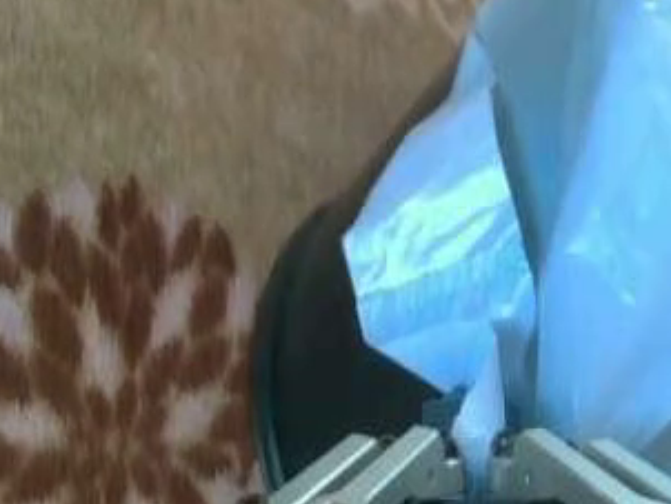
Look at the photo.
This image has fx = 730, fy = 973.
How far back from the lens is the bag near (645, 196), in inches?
7.6
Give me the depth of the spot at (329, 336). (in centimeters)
36.7
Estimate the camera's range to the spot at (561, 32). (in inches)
9.1
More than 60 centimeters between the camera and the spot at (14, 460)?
No
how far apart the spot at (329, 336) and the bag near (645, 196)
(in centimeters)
20.0
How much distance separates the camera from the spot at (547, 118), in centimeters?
22.8
